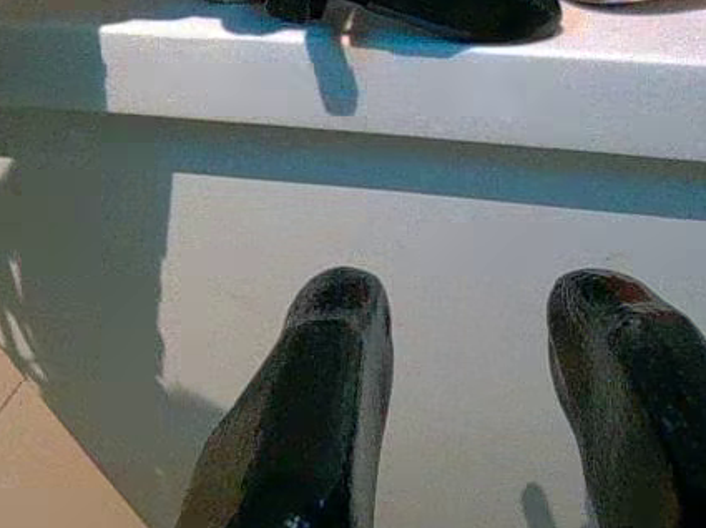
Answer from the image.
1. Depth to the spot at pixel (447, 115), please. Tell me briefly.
In camera coordinates, the spot at pixel (447, 115) has a depth of 20.6 cm.
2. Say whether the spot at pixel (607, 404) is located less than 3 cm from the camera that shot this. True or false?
False
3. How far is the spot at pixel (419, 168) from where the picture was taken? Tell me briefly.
Looking through the camera, the spot at pixel (419, 168) is about 24.0 cm away.
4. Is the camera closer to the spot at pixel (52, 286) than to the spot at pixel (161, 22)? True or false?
False
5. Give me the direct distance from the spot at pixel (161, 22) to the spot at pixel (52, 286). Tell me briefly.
Between the spot at pixel (161, 22) and the spot at pixel (52, 286), the distance is 20.3 cm.
